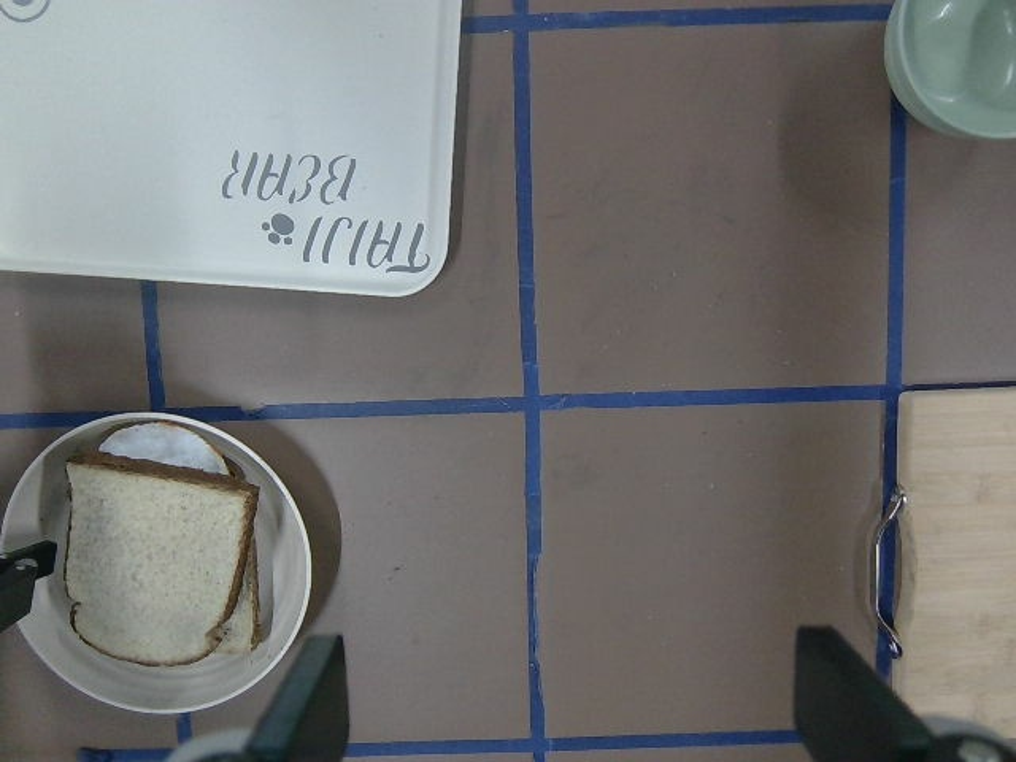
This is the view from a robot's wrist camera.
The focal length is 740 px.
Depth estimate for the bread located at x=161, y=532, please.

Close to 17.8 inches.

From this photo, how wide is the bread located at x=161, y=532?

Best guess: 4.2 inches.

